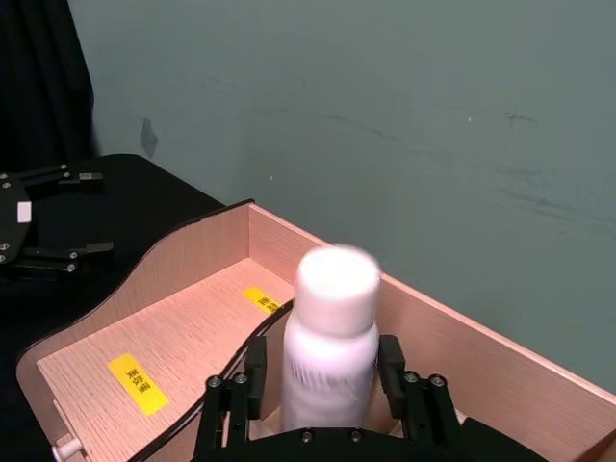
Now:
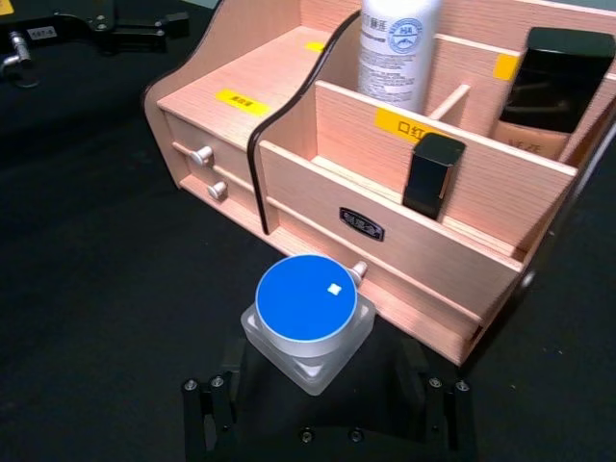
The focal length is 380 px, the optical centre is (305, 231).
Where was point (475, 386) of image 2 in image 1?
out of view
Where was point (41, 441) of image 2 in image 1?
out of view
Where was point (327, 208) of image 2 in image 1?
out of view
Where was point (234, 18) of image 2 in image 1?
[162, 263]
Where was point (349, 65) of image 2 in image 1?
[274, 361]
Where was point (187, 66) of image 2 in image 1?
[89, 318]
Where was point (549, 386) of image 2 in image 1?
out of view
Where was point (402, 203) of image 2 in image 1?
out of view
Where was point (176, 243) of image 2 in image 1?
out of view
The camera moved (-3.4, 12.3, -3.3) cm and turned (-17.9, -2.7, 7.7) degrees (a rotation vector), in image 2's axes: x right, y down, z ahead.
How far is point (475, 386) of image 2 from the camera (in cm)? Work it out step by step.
Same point in image 1: out of view, so can't triangulate
Depth by eye ≈ 21.9 cm
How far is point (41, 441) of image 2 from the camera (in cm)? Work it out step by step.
Same point in image 1: out of view, so can't triangulate
Depth by eye ≈ 21.2 cm
